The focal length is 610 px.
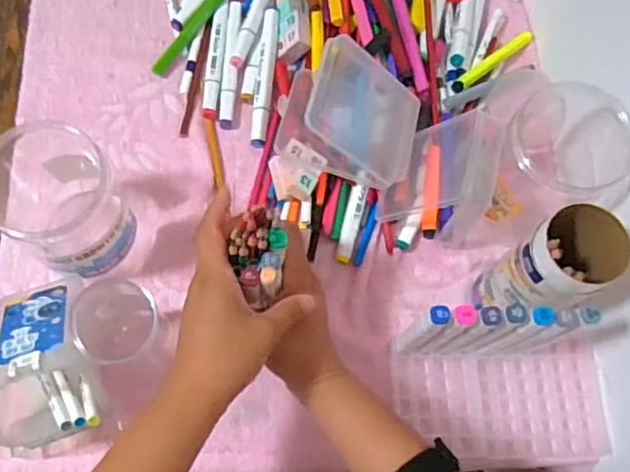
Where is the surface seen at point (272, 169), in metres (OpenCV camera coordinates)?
(-0.044, -0.067, 0.620)

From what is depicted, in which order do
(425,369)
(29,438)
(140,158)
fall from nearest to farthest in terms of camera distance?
1. (29,438)
2. (425,369)
3. (140,158)

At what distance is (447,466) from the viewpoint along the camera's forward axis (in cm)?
42.7

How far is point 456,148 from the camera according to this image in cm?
63.1

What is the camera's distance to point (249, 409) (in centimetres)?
56.6

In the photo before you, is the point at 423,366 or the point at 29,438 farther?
the point at 423,366

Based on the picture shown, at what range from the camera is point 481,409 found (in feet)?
1.85

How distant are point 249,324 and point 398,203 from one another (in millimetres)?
271

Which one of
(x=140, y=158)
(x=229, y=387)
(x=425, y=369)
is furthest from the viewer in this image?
(x=140, y=158)

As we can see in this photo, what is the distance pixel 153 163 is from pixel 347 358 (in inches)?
11.17

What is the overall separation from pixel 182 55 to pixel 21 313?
1.093 ft

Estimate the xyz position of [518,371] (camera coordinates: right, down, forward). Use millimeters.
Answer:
(190, 128, 585)

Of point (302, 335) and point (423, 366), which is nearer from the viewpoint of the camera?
point (302, 335)

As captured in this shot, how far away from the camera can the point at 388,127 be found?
635 mm

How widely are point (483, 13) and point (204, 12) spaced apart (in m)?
0.32

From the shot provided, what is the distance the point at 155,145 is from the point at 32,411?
0.958 ft

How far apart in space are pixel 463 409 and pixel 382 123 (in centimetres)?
29.2

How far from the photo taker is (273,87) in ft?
2.18

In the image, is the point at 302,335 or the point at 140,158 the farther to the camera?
the point at 140,158

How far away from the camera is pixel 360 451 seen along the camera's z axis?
1.438 feet

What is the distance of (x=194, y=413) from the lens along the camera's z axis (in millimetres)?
374

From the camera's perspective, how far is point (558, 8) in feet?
2.21

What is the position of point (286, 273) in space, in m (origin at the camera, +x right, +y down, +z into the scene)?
(-0.024, 0.030, 0.487)
